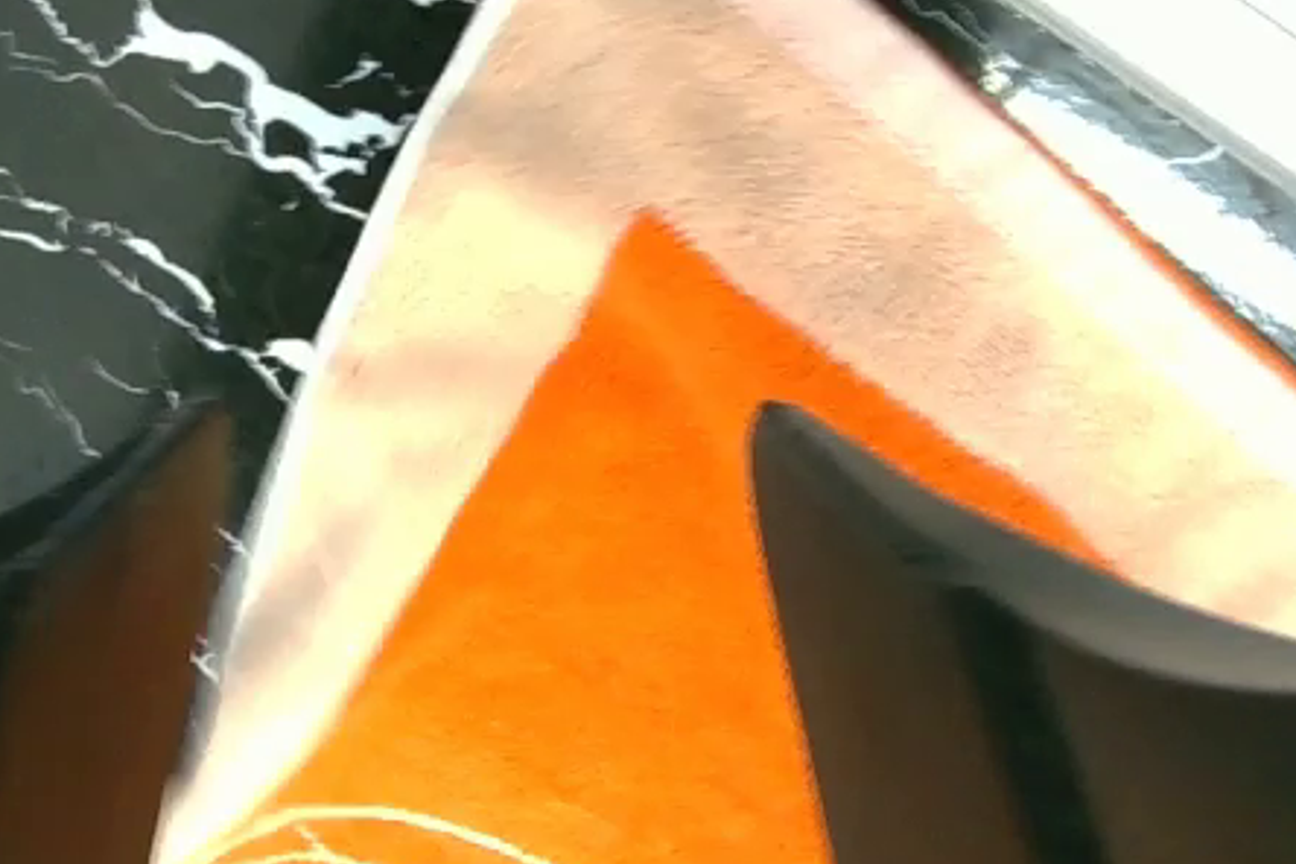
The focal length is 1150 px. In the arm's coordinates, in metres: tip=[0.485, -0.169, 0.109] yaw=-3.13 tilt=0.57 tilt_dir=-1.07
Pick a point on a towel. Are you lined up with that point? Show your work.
Towel: at (693, 191)
Where the gripper would land: (622, 219)
Offset right in the image ≈ 0.014 m
Offset up in the image ≈ 0.007 m
Image right, in the arm's axes = (cos(yaw), sin(yaw)) = (cos(-3.13), sin(-3.13)) = (-1.000, -0.012)
Image up, in the arm's axes = (-sin(yaw), cos(yaw)) = (0.012, -1.000)
Move = offset right * image right + offset up * image up = 0.014 * (-1.000, -0.012) + 0.007 * (0.012, -1.000) = (-0.014, -0.007) m
New position = tip + move = (0.485, -0.169) + (-0.014, -0.007) = (0.471, -0.176) m
Length of the move = sqrt((-0.014)^2 + (-0.007)^2) = 0.016 m
Lined up (within 0.02 m)? 0.016 < 0.02, so yes
